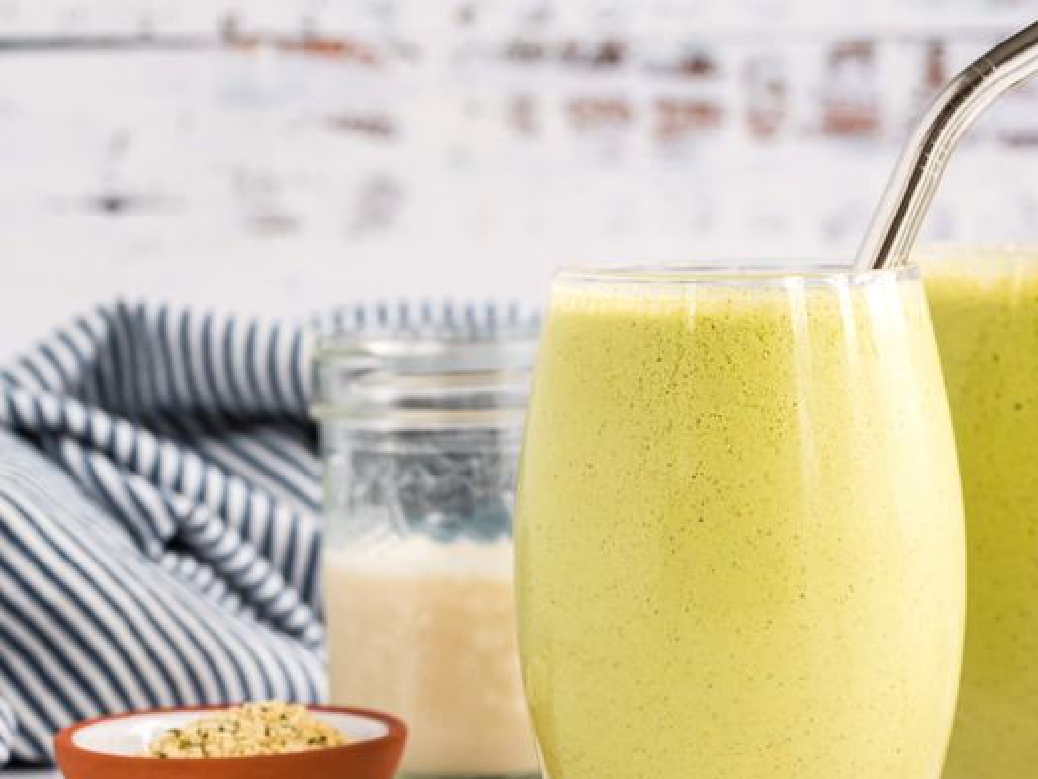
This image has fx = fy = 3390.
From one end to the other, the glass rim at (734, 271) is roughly 7cm.
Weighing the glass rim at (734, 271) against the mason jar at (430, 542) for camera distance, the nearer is the glass rim.
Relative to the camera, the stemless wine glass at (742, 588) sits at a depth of 63cm.
